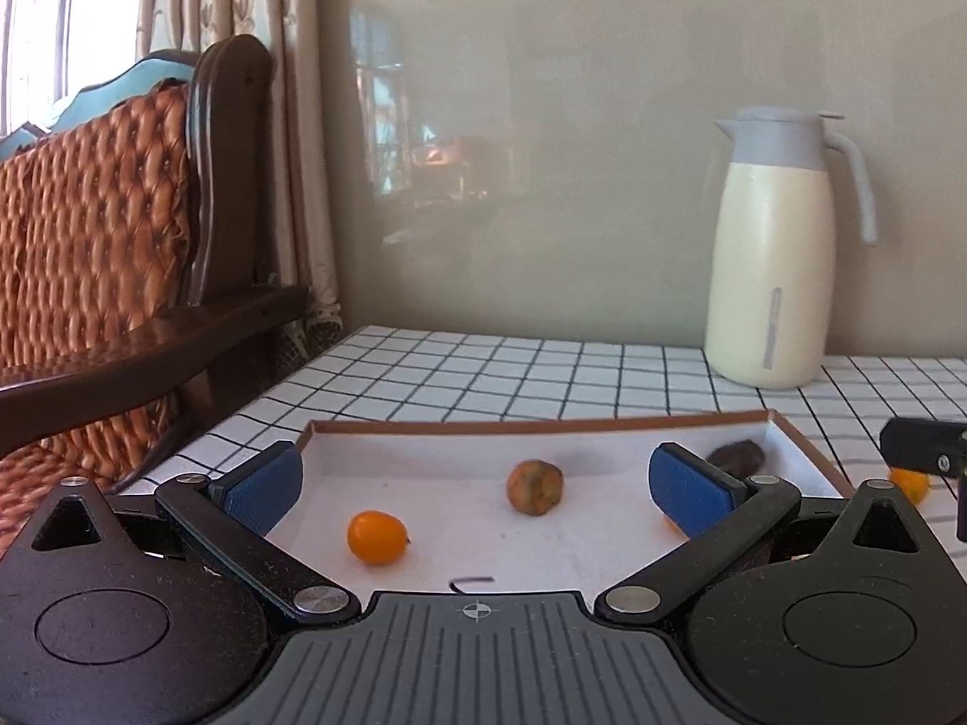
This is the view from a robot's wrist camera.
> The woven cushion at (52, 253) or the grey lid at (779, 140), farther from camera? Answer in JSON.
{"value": "woven cushion"}
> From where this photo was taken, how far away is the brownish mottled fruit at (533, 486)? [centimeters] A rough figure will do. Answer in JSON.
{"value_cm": 32}
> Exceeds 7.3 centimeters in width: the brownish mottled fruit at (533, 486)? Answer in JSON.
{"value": false}
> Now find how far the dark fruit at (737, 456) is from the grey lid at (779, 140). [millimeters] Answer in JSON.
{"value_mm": 295}
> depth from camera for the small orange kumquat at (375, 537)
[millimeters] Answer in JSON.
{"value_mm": 271}
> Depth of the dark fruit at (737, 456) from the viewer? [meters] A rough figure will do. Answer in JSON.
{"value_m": 0.32}
